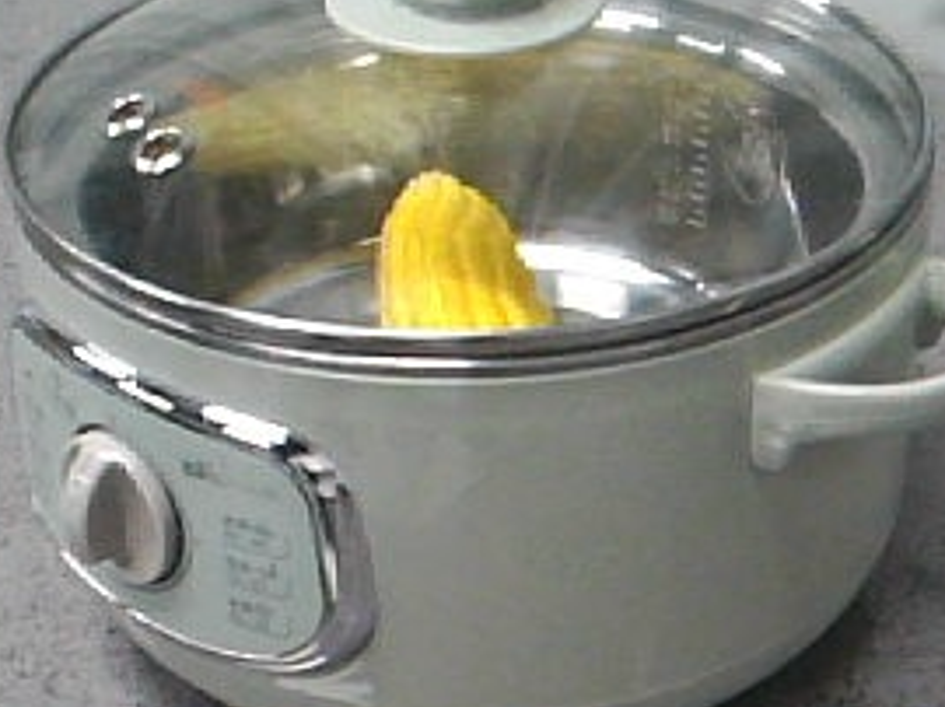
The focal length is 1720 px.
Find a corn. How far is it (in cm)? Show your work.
Location: (449, 271)
Edges: (379, 250), (516, 250)
Size in pixels = 516 − 379 = 137 px
Actual size ≈ 4.1 cm
Depth = focal length × actual size / size in pixels = 1720 × 4.1 / 137 = 51.5 cm
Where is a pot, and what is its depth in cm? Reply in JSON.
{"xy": [393, 533], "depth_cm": 38.7}
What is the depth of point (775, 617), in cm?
43.5
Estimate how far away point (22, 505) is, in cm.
55.6
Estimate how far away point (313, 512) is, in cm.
38.3
